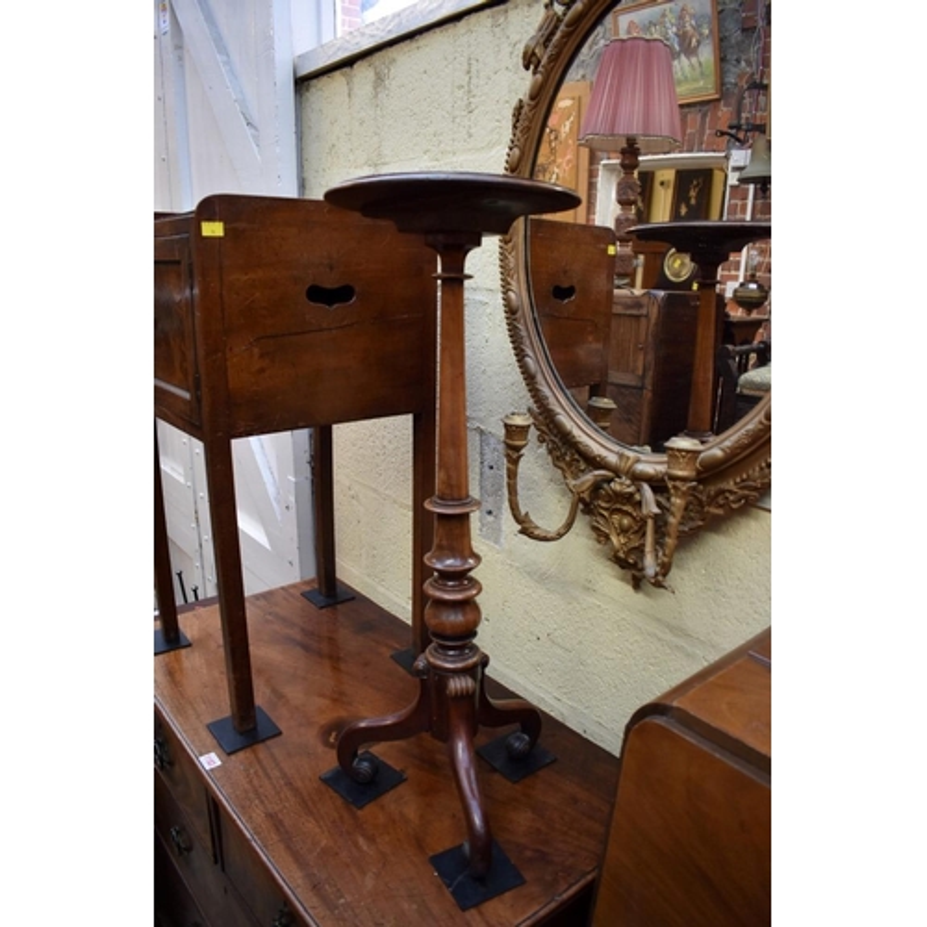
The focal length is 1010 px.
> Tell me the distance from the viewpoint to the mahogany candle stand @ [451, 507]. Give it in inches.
44.8 inches.
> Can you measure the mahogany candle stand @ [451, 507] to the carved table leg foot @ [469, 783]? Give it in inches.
12.6 inches.
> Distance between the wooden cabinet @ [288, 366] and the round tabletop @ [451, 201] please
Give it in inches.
15.0 inches.
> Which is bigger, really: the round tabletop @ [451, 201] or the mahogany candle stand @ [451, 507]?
The mahogany candle stand.
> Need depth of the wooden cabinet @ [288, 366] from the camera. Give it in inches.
50.6 inches.
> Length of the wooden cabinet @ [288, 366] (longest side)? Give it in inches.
26.5 inches.
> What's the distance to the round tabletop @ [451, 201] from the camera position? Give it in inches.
39.2 inches.
